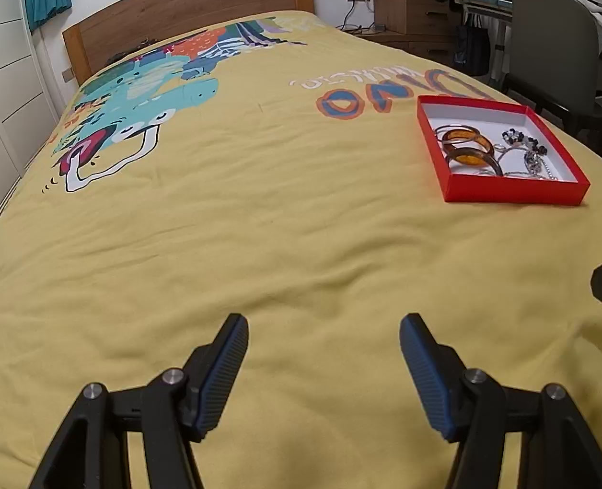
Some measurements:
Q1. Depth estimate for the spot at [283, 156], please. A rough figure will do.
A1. 360 millimeters.

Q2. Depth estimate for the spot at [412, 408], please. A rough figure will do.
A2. 158 millimeters.

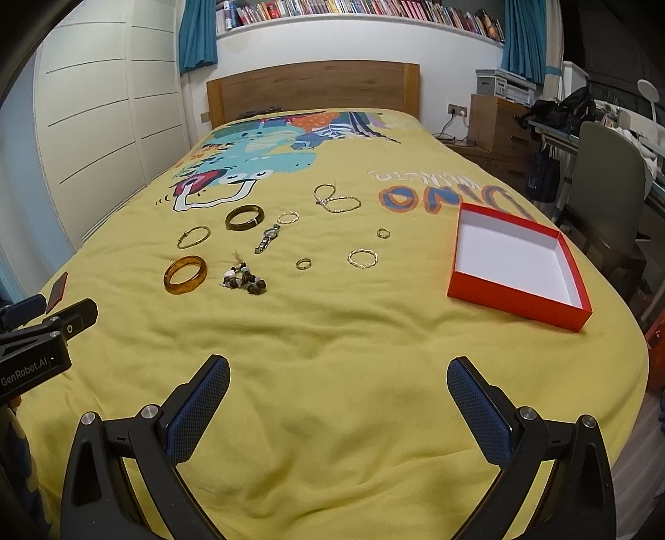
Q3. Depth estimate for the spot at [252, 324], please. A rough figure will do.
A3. 267 millimeters.

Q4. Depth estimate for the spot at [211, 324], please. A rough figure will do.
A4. 271 millimeters.

